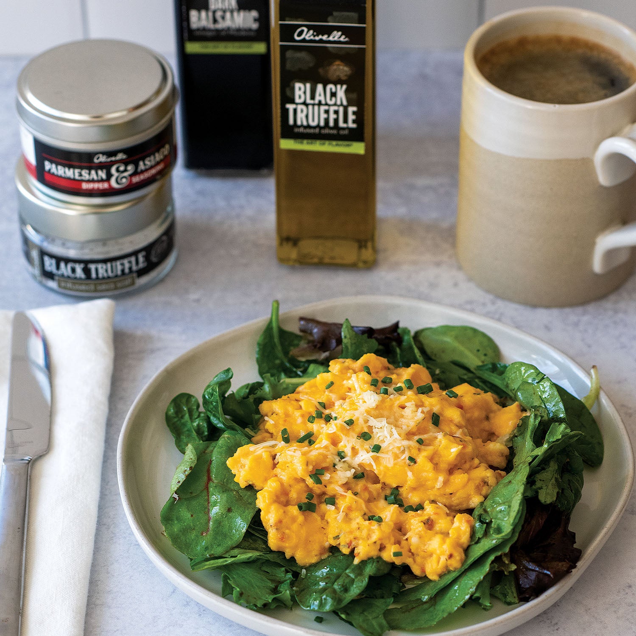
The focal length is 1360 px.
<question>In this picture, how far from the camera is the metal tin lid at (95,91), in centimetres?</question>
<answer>About 62.0 cm from the camera.</answer>
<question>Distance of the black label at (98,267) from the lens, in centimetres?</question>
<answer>About 65.5 cm from the camera.</answer>
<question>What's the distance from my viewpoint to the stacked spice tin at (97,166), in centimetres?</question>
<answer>The depth is 61.9 cm.</answer>
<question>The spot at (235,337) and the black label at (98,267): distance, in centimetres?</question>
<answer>Roughly 8.2 cm in a straight line.</answer>
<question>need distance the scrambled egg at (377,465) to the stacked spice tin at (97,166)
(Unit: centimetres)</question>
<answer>Close to 19.5 cm.</answer>
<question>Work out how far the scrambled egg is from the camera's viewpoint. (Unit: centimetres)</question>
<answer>I'd say 53.8 cm.</answer>
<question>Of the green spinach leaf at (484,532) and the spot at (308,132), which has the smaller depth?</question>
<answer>The closer one is the green spinach leaf at (484,532).</answer>
